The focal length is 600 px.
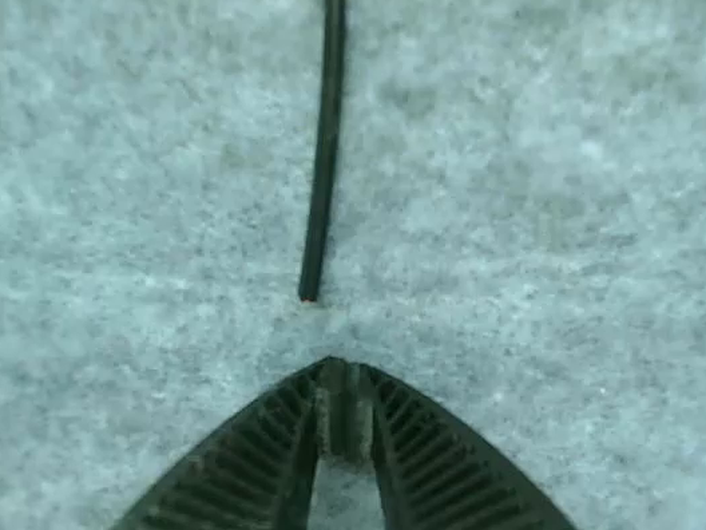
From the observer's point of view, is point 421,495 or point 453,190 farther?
point 453,190

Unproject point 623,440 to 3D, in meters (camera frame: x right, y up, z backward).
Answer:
(0.062, -0.040, -0.134)

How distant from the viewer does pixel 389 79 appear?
0.13 metres

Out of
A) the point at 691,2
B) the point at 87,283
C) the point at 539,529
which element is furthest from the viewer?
the point at 87,283

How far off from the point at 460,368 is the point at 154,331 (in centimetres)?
6.8

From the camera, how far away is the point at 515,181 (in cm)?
13.0

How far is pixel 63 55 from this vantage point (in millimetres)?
134

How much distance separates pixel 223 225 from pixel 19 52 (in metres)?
0.06

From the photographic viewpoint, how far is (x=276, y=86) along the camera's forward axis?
130mm

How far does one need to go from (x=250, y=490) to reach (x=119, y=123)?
0.09 m

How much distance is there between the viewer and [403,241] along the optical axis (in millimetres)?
135

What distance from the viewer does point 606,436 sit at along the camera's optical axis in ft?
0.44

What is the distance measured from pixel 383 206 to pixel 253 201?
0.095 ft

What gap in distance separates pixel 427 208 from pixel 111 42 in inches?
2.99

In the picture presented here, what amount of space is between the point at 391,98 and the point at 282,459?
0.08 m

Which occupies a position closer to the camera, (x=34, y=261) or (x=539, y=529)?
(x=539, y=529)

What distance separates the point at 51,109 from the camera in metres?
0.14

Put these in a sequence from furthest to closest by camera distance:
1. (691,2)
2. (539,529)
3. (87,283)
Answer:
(87,283) > (691,2) > (539,529)

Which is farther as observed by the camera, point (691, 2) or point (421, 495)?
point (691, 2)

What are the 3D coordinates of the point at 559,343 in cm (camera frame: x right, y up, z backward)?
(4.6, -1.7, -13.2)

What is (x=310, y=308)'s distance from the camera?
0.459 feet

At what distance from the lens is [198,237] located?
137 mm

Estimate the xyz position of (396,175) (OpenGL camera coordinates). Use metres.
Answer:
(0.010, 0.020, -0.133)
